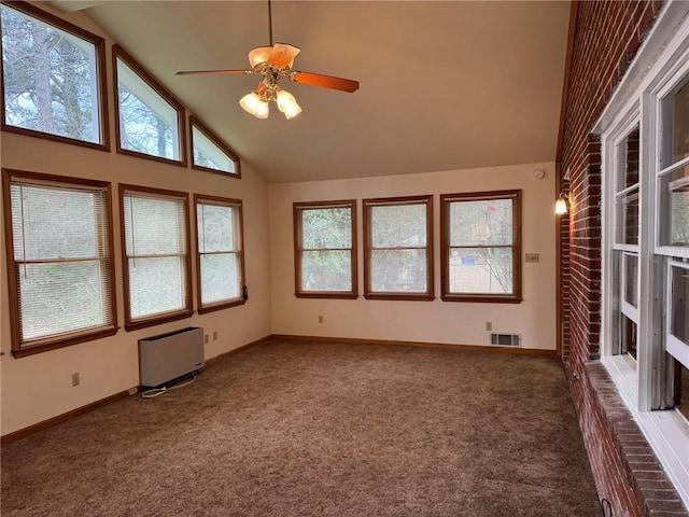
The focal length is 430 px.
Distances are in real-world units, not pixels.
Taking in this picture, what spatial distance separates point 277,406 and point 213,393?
798 mm

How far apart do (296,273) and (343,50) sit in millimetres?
3624

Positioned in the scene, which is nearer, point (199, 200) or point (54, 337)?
point (54, 337)

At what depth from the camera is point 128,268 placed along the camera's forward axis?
443 centimetres

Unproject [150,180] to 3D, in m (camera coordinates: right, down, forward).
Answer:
(-2.12, -0.85, 4.68)

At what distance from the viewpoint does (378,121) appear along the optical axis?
503 centimetres

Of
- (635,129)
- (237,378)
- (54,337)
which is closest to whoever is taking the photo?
(635,129)

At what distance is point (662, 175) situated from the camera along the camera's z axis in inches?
61.2

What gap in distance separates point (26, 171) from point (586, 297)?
4.31 meters

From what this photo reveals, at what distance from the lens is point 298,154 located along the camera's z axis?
5.93m

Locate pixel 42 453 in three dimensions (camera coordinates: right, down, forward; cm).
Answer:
(-224, 145, 319)

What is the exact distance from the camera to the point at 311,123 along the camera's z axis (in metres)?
5.19

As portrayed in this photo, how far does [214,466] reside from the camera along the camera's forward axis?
9.64 ft

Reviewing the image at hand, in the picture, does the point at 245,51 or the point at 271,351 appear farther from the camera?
the point at 271,351

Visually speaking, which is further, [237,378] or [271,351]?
[271,351]

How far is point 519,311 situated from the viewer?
18.6 ft

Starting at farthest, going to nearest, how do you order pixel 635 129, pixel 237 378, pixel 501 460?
pixel 237 378, pixel 501 460, pixel 635 129

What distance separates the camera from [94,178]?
13.3 ft

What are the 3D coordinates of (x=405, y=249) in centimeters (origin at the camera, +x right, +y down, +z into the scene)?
(88, -13, 620)

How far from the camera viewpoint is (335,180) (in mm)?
6504

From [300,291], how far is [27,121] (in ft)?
13.5

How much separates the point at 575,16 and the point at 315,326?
5.05m

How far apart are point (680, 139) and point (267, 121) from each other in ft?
14.7
